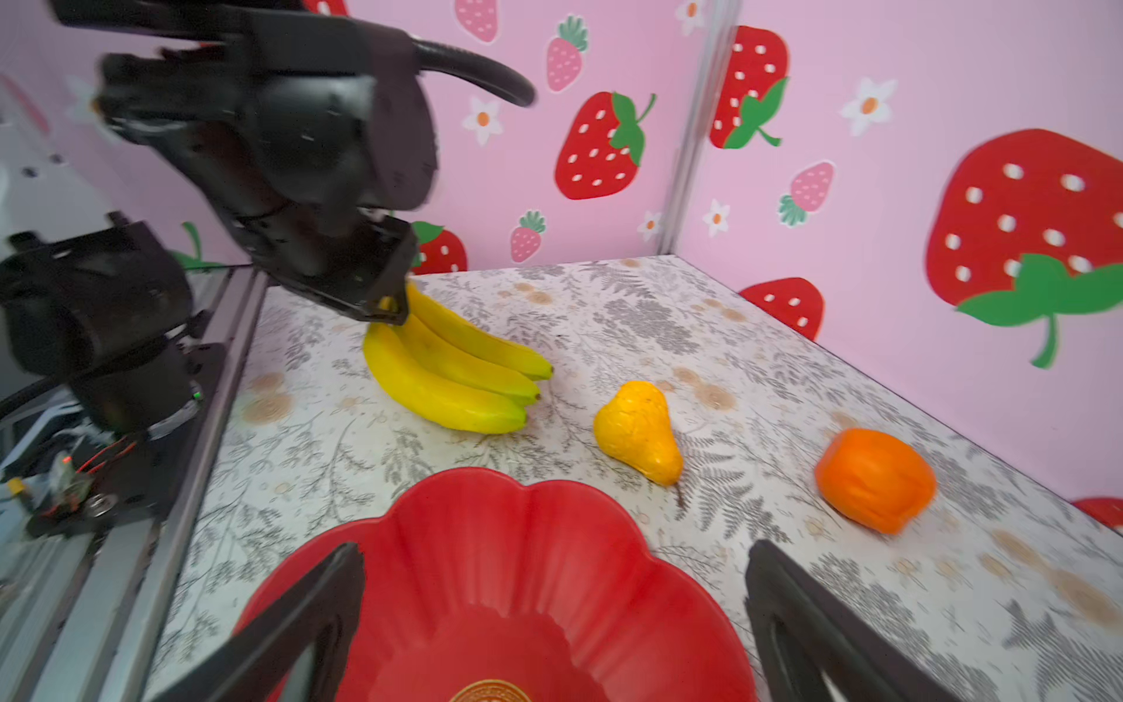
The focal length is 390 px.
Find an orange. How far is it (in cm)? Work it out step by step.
Location: (875, 478)
Opposite edges: (847, 517), (903, 442)
Apparent size = √((903 - 847)² + (517 - 442)²) = 94 px
Actual size ≈ 6.9 cm
Distance = focal length × actual size / apparent size = 390 × 6.9 / 94 = 28.6 cm
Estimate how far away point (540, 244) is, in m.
0.769
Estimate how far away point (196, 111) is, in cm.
16.4
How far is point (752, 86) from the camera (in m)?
0.664
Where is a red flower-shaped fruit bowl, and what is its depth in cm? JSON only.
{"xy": [524, 601], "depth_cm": 25.0}
